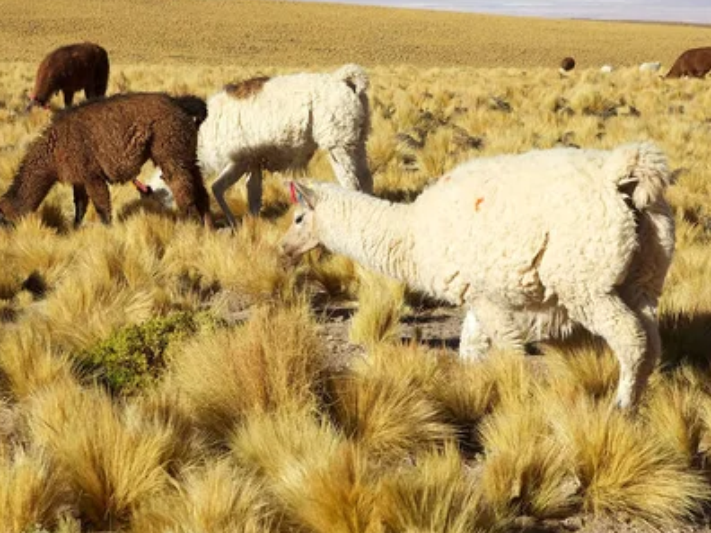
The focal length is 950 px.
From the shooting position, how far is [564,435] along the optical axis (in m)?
4.26

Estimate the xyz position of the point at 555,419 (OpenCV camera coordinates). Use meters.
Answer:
(0.94, 0.71, 4.44)

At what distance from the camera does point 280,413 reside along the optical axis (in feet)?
14.8

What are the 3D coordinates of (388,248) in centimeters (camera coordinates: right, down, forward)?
(20, -11, 565)

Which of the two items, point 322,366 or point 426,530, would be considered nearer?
point 426,530

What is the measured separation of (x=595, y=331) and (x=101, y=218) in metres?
5.63

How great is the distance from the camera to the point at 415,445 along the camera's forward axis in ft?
14.9

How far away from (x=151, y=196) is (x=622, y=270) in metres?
6.04

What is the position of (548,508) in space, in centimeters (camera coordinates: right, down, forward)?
(80, 101, 395)

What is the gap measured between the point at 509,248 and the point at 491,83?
66.0 feet

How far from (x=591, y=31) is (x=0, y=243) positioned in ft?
240

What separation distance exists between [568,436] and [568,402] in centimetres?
45

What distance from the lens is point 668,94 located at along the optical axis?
2243 centimetres

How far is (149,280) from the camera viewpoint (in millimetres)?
7306

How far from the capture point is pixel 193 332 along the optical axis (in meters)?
5.96

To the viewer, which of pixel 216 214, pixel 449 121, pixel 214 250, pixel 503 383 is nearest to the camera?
pixel 503 383

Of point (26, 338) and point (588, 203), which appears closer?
point (588, 203)

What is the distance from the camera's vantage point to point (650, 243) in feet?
15.5

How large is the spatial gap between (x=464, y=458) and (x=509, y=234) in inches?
44.2

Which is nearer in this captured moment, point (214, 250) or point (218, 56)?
point (214, 250)

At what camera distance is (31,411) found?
4.60 metres

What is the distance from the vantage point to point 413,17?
257 feet

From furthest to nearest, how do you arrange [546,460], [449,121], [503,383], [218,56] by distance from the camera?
[218,56] → [449,121] → [503,383] → [546,460]
